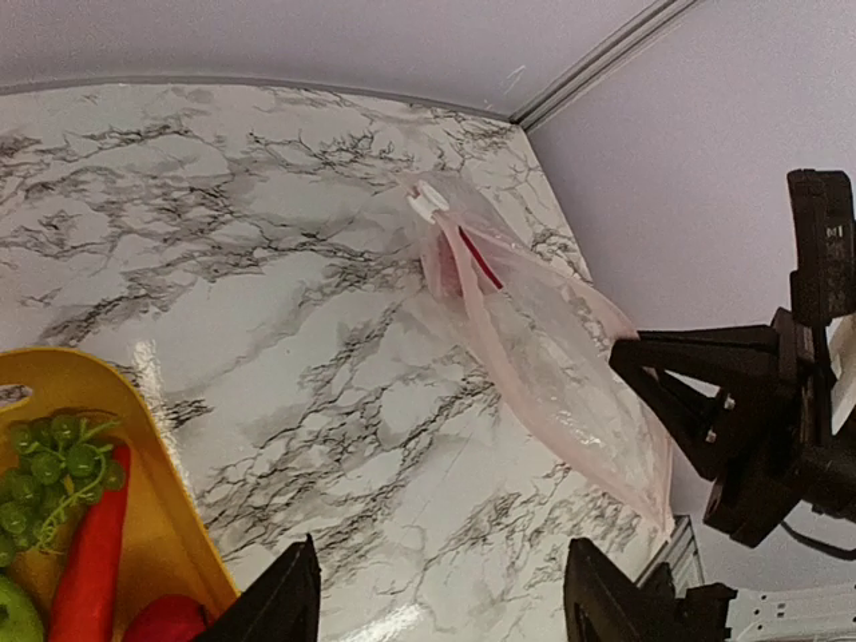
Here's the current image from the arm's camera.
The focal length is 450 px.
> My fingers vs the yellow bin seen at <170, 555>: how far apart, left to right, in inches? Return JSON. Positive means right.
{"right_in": -7.0}
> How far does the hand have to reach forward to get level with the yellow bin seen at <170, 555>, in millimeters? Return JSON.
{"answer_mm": 91}
